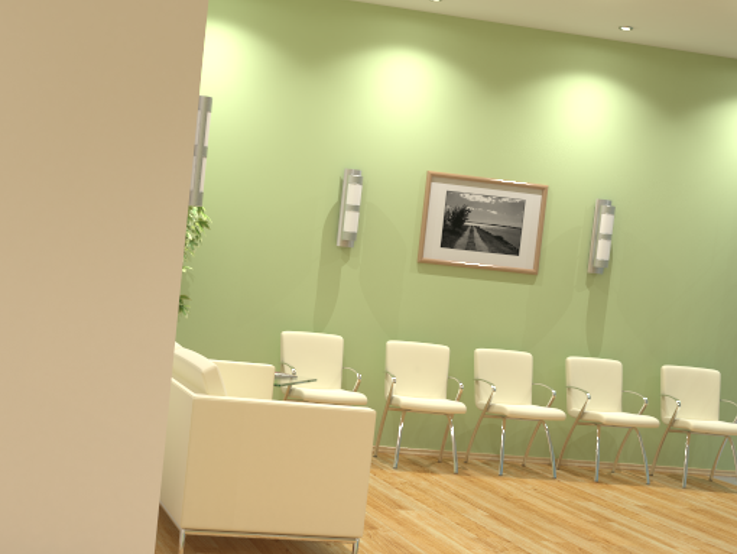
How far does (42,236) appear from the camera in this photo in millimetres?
5047

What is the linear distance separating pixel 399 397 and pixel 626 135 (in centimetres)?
291

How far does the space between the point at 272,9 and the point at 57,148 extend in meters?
4.68

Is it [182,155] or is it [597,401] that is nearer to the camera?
[182,155]

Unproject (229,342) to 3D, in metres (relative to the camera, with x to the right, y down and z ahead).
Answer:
(-1.04, 0.48, 9.47)

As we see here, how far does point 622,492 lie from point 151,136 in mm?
5321

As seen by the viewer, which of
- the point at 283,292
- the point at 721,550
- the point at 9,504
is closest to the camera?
the point at 9,504

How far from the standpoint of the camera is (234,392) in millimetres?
7750

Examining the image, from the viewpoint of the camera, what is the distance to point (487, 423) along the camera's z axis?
33.3 feet

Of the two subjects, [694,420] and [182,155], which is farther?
[694,420]

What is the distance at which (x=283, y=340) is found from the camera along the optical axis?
30.8ft

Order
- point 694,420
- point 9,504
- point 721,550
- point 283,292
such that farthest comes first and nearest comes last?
1. point 694,420
2. point 283,292
3. point 721,550
4. point 9,504

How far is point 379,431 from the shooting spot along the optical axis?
9.55m

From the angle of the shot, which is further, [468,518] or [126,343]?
[468,518]

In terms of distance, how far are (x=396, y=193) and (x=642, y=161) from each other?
6.74 ft

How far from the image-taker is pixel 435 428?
32.8 feet

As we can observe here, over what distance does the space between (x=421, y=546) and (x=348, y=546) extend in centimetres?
43

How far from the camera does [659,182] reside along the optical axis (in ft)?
34.5

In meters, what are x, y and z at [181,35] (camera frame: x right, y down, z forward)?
(-0.76, -0.97, 5.19)

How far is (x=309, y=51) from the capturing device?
31.4ft

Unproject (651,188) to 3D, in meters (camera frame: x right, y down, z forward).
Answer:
(2.22, -0.69, 10.49)

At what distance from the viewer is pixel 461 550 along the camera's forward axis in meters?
6.62

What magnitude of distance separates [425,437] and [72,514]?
514 cm
